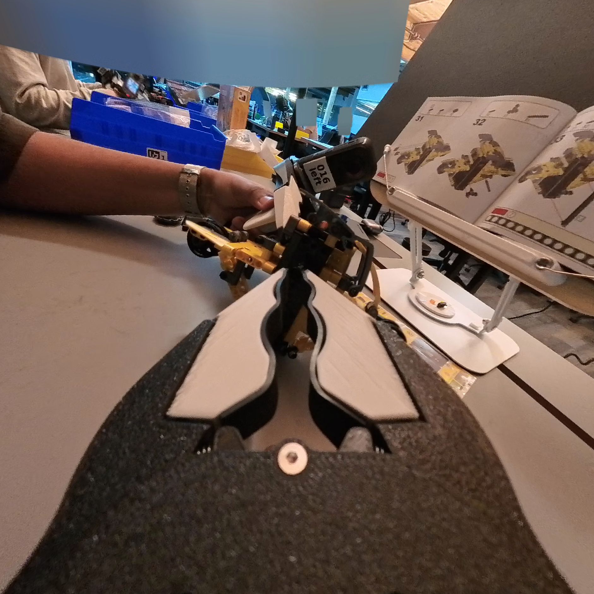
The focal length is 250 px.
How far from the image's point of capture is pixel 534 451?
23.2 cm

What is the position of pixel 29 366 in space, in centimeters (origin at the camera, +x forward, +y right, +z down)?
(17.2, -18.0, 4.6)

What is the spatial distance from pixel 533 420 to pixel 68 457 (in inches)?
15.45

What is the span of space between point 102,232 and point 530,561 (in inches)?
16.52

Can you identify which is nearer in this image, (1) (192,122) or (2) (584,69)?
(2) (584,69)

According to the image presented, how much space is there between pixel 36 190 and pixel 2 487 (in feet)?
1.04

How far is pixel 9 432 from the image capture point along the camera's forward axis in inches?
5.57

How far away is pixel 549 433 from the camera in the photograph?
0.26 meters

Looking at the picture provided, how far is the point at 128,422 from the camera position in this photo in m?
0.06

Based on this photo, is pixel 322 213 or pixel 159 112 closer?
pixel 322 213

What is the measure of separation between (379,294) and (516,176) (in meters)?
0.20

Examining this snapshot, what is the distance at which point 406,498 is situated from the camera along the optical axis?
47 millimetres

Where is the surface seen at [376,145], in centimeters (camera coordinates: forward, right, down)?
(40.5, 12.7, -24.2)

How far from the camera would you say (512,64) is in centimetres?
28.4

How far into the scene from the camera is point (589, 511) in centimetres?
19.8

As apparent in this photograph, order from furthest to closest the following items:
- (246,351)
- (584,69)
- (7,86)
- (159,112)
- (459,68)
1. (7,86)
2. (159,112)
3. (459,68)
4. (584,69)
5. (246,351)

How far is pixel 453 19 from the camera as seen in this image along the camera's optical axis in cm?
36.4

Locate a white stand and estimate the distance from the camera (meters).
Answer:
(454, 334), 0.355 meters
